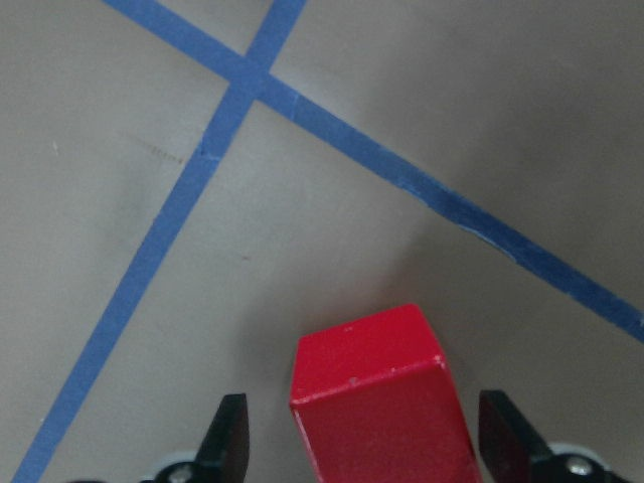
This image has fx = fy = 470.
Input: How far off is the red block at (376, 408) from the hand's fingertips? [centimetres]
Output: around 2.3 centimetres
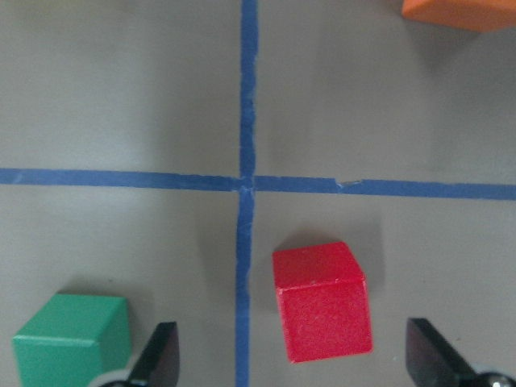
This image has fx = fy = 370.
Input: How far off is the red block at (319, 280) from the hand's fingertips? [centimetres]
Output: around 5.2 centimetres
